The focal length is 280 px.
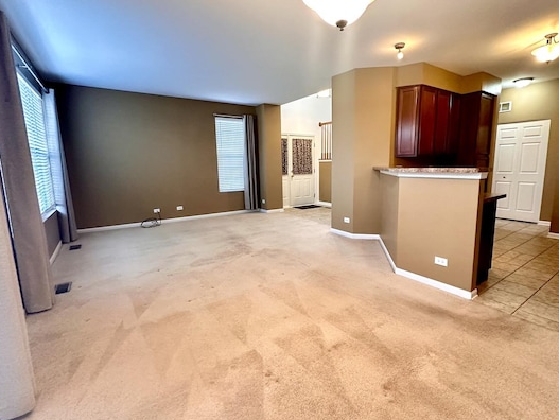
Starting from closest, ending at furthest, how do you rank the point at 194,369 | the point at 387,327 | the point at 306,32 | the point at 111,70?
the point at 194,369 → the point at 387,327 → the point at 306,32 → the point at 111,70

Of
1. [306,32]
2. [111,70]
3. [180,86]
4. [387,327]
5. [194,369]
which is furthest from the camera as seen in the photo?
[180,86]

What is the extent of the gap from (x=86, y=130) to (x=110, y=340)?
4.47 metres

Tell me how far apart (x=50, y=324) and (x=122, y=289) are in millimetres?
647

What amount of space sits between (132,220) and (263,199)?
2908 mm

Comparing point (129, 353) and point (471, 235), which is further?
point (471, 235)

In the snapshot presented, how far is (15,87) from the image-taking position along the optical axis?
92.2 inches

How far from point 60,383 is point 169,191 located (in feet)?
15.3

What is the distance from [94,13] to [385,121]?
12.1ft

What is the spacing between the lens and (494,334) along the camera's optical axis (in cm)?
197

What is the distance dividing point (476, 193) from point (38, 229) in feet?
12.5

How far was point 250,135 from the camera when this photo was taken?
671 cm

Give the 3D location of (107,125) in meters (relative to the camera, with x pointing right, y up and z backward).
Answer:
(-3.18, 1.59, -5.30)

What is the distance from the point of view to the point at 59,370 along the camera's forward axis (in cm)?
184

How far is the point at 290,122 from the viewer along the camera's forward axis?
7700mm

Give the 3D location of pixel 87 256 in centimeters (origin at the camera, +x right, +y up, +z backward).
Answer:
(-266, -63, -403)

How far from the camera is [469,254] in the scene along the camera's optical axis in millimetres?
2399

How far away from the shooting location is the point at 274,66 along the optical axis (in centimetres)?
399

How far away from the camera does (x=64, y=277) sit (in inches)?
130

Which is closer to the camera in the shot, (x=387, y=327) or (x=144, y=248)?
(x=387, y=327)

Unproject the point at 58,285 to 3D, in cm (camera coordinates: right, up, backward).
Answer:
(-232, -80, -308)

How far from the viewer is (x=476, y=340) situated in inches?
75.1

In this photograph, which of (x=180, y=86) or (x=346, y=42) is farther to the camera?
(x=180, y=86)
